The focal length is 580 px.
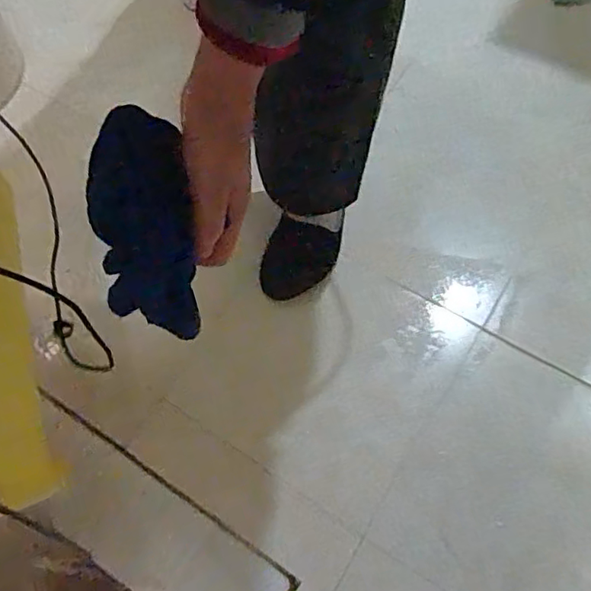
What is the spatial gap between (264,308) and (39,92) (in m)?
0.556

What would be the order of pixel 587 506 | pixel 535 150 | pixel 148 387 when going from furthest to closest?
1. pixel 535 150
2. pixel 148 387
3. pixel 587 506

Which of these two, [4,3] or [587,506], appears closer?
[587,506]

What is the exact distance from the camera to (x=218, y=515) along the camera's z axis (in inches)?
26.60

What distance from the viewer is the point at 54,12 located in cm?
94.7

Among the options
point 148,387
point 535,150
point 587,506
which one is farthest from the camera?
point 535,150

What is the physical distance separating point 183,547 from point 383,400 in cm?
29.1

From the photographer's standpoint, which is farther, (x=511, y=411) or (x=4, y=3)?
(x=4, y=3)

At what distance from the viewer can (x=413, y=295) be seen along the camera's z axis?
2.563 ft

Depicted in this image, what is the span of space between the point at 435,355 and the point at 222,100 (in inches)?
18.98

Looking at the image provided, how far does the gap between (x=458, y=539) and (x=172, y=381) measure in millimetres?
388

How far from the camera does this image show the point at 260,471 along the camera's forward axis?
693 millimetres

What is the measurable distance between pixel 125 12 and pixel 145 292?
0.741 metres

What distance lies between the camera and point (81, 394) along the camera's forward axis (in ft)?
2.355

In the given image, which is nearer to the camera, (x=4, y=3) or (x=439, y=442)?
(x=439, y=442)

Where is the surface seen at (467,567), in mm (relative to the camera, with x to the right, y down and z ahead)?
(189, 298, 636)

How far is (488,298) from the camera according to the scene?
78.5 cm

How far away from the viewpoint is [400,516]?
25.94 inches

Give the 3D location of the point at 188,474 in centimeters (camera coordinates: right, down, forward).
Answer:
(-12.9, 21.6, 69.6)

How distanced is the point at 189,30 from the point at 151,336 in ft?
1.743

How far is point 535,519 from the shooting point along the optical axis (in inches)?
25.73

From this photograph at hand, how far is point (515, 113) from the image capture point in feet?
3.034

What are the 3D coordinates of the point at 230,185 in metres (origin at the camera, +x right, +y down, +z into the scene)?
(-0.044, -0.075, 0.395)
